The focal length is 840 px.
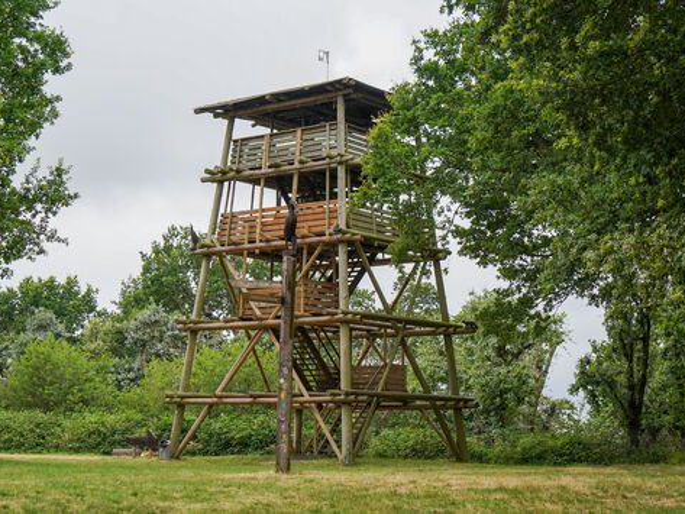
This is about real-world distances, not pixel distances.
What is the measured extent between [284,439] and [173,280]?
50.1m

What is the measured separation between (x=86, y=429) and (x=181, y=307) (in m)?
31.7

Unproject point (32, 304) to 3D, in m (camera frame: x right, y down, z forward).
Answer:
(-28.66, 4.42, 77.08)

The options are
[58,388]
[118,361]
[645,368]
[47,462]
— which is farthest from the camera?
[118,361]

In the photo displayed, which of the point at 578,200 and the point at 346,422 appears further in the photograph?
the point at 346,422

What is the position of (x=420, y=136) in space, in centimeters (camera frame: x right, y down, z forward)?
(237, -364, 2533)

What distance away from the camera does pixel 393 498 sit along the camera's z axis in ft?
43.3

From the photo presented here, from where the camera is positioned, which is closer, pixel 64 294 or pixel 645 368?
pixel 645 368

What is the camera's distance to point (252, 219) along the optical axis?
29325 millimetres

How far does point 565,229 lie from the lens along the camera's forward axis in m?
20.9

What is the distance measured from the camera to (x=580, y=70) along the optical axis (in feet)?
46.9

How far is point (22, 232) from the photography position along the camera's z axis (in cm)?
2600

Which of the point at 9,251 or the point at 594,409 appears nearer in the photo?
the point at 9,251

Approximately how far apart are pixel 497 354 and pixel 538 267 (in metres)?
12.5

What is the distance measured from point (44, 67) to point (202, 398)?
476 inches

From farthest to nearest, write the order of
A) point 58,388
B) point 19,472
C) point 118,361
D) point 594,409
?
point 118,361
point 58,388
point 594,409
point 19,472

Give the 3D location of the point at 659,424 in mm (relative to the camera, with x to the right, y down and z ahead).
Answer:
(12503, 6624, 33014)

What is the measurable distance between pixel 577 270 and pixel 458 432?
9.76m

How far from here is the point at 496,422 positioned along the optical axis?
3398 cm

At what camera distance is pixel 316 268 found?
102 feet

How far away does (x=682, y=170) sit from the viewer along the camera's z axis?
14904mm

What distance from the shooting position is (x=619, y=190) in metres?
18.3

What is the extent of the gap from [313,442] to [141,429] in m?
8.27
